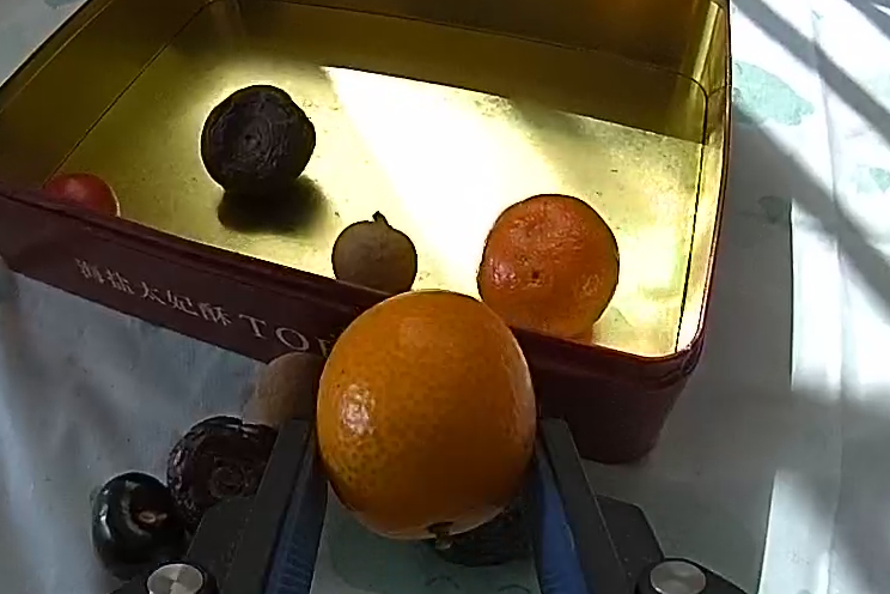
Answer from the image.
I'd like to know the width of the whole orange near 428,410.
33 millimeters.
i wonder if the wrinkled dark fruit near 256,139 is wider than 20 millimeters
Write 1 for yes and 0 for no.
1
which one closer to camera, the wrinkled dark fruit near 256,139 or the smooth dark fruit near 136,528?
The smooth dark fruit.
